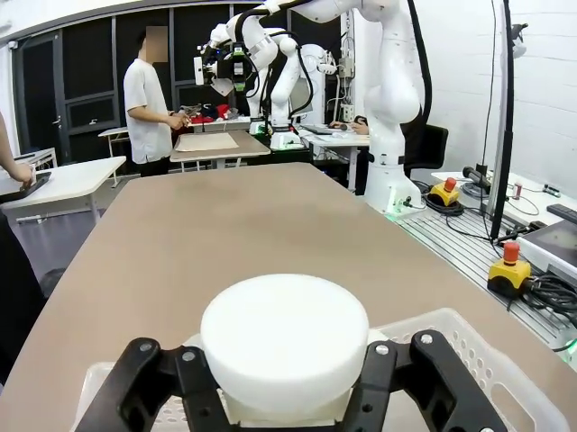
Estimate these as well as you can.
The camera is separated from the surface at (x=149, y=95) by 1948 mm.
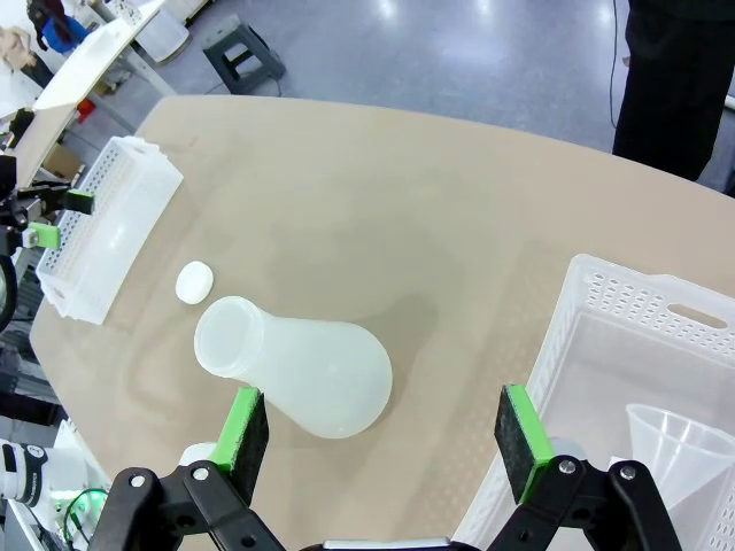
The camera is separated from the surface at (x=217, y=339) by 230 mm.
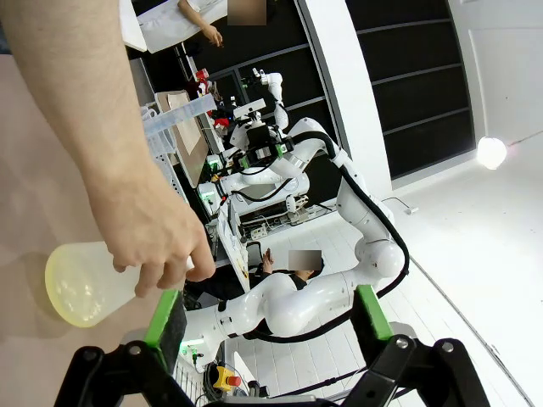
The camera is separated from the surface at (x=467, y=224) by 3630 mm.
